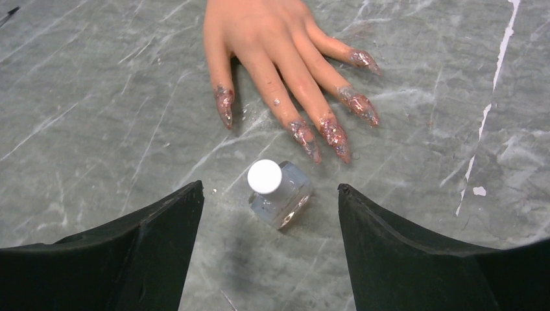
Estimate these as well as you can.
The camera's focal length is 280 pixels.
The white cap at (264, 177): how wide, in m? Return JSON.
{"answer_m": 0.015}
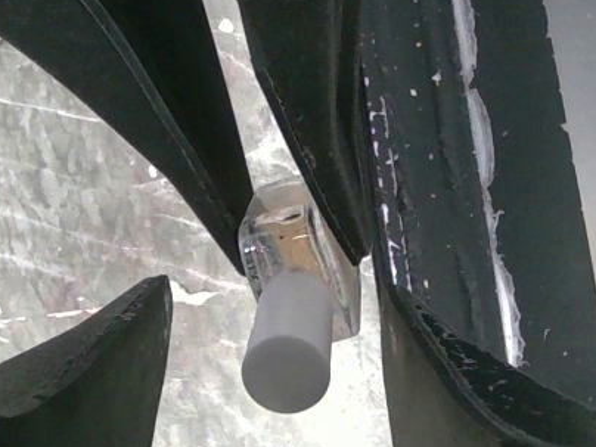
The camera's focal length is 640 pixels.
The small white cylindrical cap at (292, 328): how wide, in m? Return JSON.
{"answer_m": 0.015}
